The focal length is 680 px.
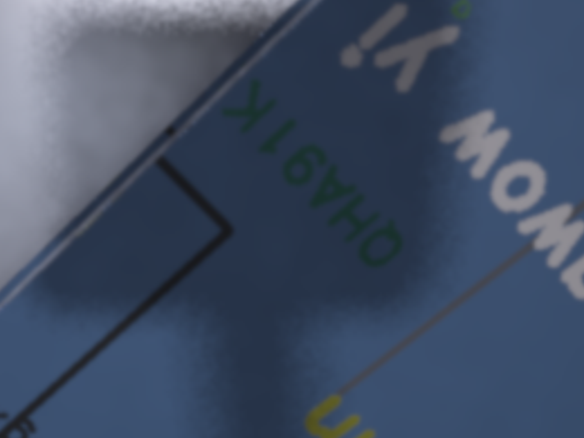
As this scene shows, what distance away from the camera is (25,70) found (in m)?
0.101

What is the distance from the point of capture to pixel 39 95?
0.335 feet

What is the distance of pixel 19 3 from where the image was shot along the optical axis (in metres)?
0.098

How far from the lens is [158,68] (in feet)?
0.339

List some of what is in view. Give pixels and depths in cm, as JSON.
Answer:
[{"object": "book", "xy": [403, 302], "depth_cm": 9.5}]
